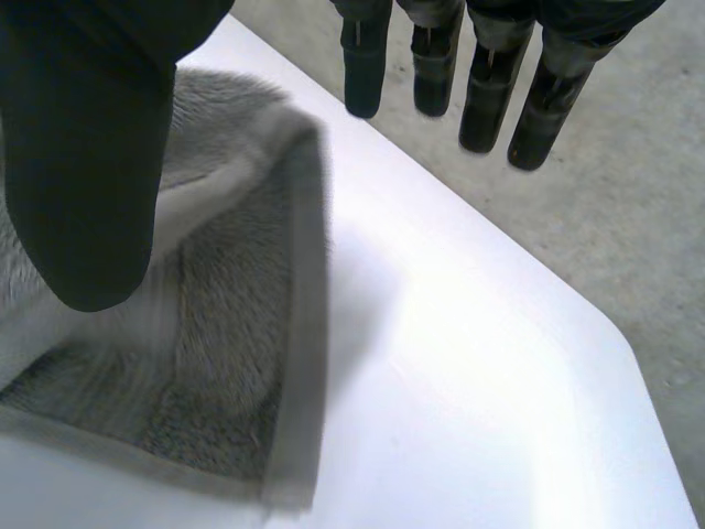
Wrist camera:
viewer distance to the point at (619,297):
22.0 in
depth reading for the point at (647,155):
19.0 in
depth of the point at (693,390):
22.8 in
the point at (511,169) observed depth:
21.2 in
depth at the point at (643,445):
15.5 in
